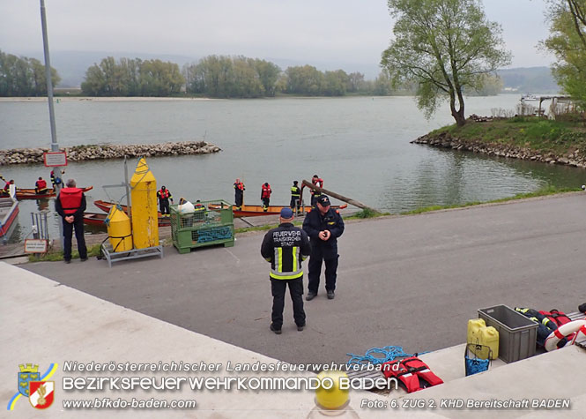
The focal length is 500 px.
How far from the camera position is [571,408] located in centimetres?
446

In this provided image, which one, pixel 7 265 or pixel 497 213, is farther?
pixel 497 213

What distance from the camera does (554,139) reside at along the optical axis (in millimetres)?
43312

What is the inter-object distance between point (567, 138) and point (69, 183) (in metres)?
42.9

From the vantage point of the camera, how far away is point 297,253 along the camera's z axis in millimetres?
6773

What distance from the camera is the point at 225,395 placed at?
173 inches

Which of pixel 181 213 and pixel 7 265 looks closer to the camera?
pixel 7 265

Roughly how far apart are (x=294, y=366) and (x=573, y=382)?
2.79 metres

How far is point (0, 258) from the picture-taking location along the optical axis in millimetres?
10617

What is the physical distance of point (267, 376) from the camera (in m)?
4.70

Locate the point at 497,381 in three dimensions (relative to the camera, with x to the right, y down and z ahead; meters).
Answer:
(2.06, 1.73, 5.09)

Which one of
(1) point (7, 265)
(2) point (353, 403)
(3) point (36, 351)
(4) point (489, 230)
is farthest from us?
(4) point (489, 230)

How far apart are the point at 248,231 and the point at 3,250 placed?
18.3ft

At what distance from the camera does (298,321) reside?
6.92m

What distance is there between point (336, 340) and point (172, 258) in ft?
15.7

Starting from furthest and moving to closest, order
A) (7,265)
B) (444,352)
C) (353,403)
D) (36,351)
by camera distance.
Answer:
1. (7,265)
2. (444,352)
3. (36,351)
4. (353,403)

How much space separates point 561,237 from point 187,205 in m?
8.41

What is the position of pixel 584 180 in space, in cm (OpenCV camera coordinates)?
(1928, -192, 3338)

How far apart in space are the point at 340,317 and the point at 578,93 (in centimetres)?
4294

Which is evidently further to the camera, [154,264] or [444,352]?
[154,264]

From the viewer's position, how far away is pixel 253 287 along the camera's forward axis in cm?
868

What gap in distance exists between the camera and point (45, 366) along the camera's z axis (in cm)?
491

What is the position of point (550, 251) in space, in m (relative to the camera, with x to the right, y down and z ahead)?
(5.31, 0.87, 10.41)
